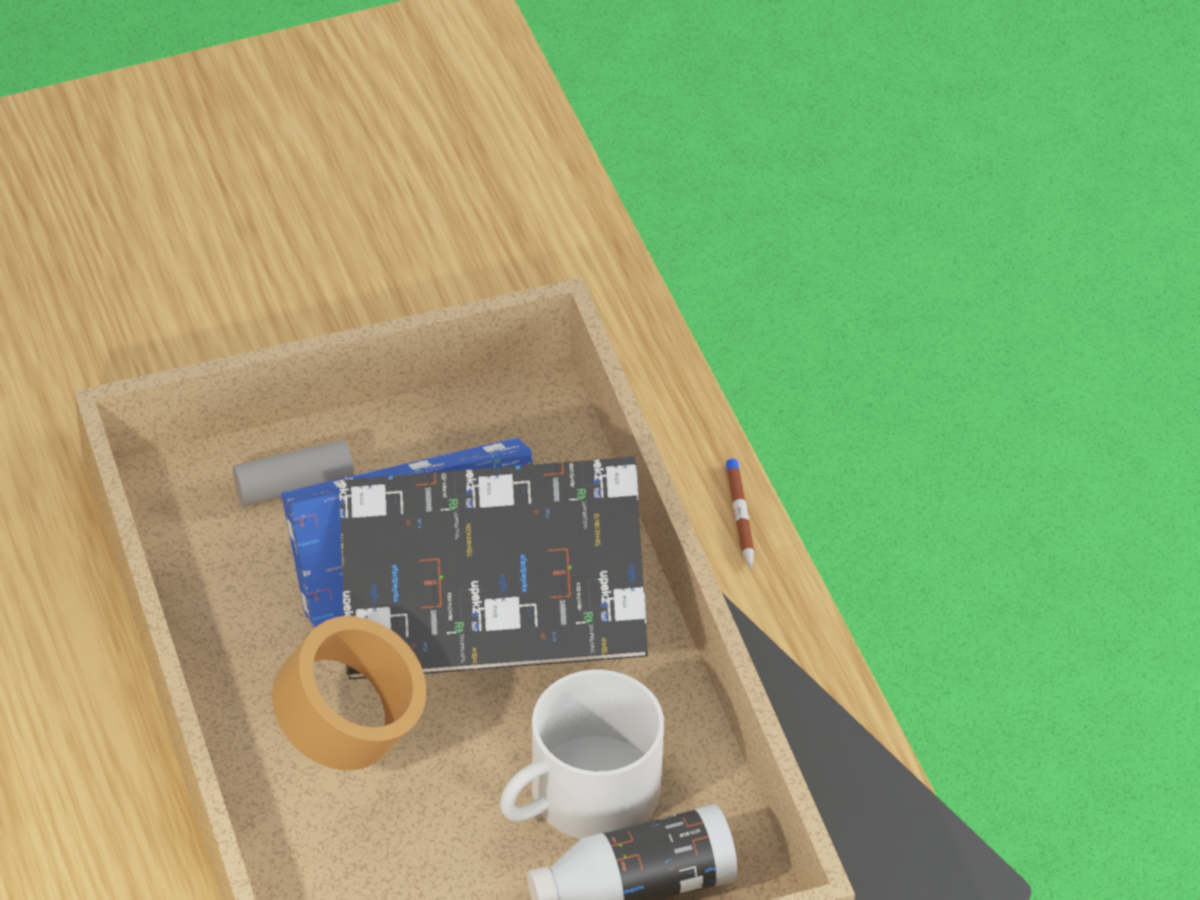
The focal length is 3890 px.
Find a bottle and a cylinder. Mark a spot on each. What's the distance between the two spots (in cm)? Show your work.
Bottle: pixel (643, 861), depth ≈ 266.9 cm
Cylinder: pixel (291, 472), depth ≈ 292.2 cm
Difference in the image plane ≈ 37.3 cm
Depth difference = 292.2 - 266.9 = 25.3 cm
Distance = sqrt(difference in the image plane^2 + depth difference^2) = sqrt(37.3^2 + 25.3^2) = 45.1 cm
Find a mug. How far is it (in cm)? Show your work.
Position in the image: (592, 755)
Opposite edges: (569, 835), (614, 672)
Span in pixels = sqrt((614 - 569)^2 + (835 - 672)^2) = 169 px
True span ≈ 11.9 cm
Depth = focal length * true span / span in pixels = 3890 * 11.9 / 169 = 273.9 cm
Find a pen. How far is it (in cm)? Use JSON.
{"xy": [740, 510], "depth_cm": 293.5}
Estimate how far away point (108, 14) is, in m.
4.625
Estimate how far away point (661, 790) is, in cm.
277.2
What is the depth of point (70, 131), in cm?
320.1
